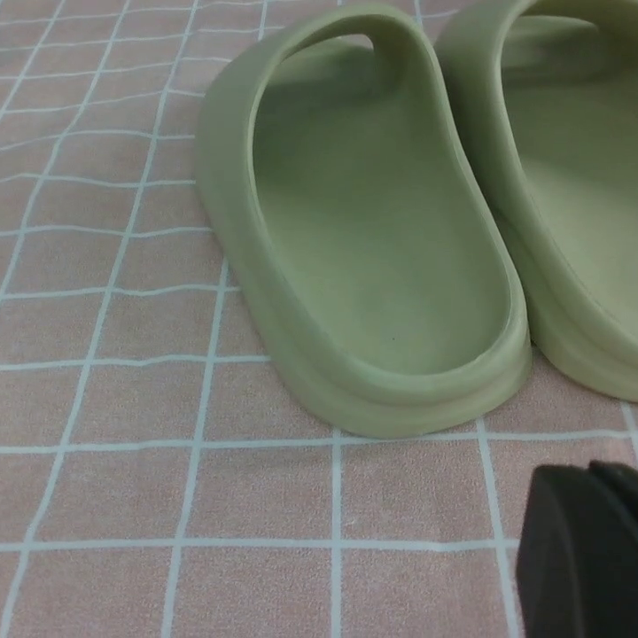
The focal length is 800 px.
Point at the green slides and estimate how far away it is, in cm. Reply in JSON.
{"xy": [373, 231], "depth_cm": 31.6}
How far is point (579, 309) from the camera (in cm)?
26.0
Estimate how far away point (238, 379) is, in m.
0.294
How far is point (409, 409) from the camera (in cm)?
25.2
